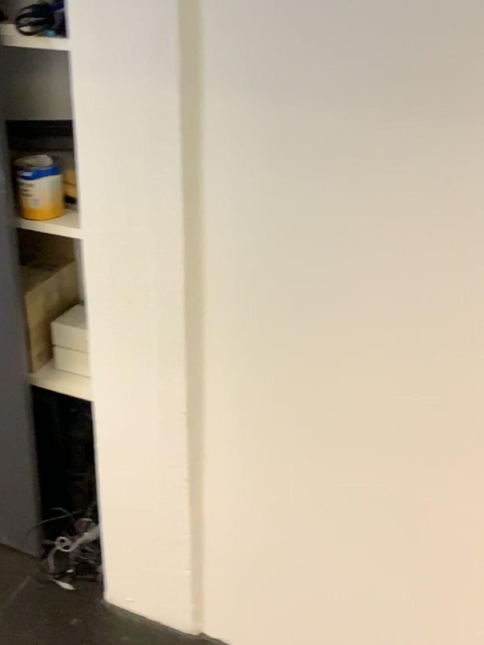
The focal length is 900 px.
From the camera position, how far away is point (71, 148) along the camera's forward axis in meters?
1.87

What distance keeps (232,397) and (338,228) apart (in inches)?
16.7

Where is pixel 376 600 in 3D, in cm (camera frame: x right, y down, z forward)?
(25, 53, 180)

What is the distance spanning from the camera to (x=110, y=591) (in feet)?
6.87

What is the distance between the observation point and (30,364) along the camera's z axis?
6.85 ft

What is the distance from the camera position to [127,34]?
4.87 ft

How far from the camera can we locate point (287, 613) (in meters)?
1.92

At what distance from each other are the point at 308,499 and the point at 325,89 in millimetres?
792

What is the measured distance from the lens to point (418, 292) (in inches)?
58.6

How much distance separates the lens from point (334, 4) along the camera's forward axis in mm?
1340

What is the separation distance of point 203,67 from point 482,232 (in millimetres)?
524

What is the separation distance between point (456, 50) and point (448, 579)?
95cm

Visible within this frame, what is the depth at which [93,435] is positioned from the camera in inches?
76.0

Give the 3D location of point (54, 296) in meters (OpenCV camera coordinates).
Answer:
(-0.43, -0.06, 2.07)

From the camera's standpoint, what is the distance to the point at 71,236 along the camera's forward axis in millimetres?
2057

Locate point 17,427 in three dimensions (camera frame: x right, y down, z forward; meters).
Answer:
(-0.53, 0.25, 2.10)

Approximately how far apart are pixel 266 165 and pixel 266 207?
76 millimetres
